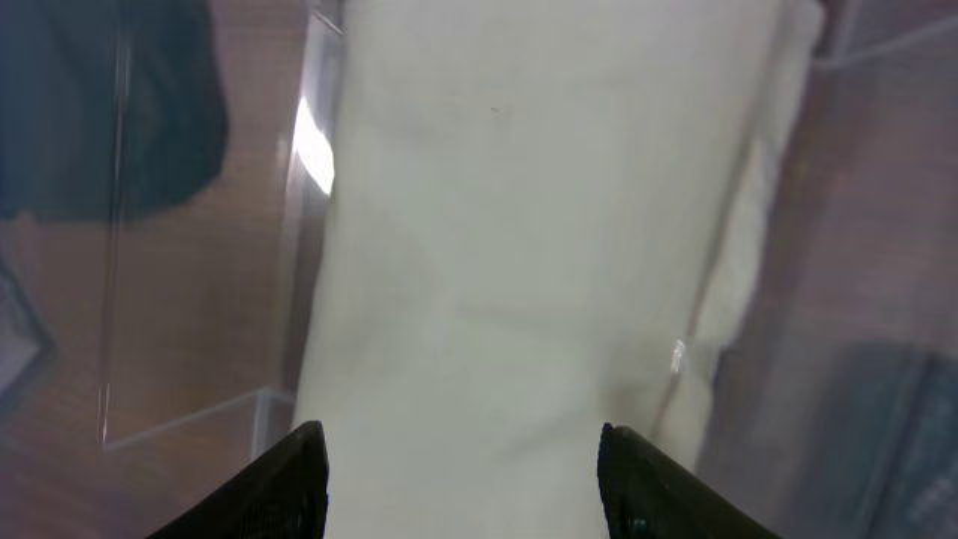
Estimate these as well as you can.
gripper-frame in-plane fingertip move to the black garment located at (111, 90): 21 centimeters to the left, 5 centimeters up
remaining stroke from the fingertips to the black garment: 22 centimeters
